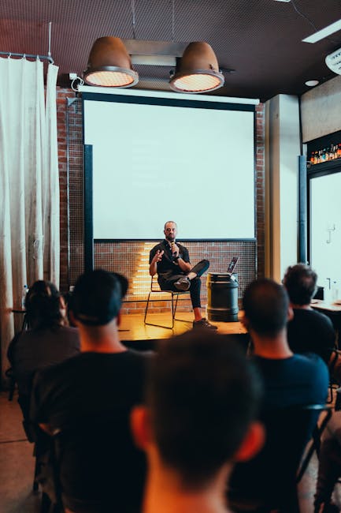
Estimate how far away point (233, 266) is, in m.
5.57
